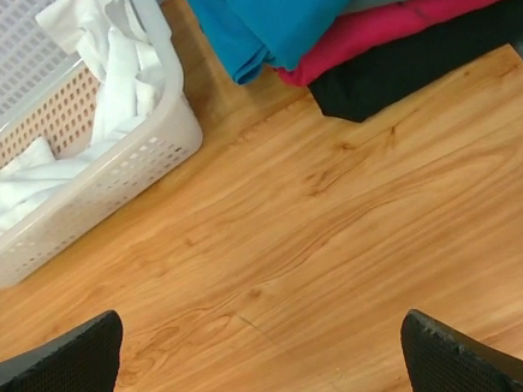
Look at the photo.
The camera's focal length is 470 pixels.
Quick one: fingertip distance to the blue cloth at [256, 19]?
Answer:
about 8.5 inches
